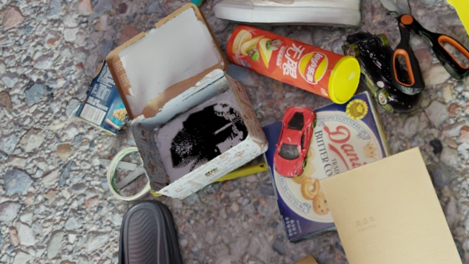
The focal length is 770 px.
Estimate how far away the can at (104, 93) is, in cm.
127.1
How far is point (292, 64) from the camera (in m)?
1.14
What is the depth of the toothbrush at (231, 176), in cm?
119.1
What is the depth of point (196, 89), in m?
1.14
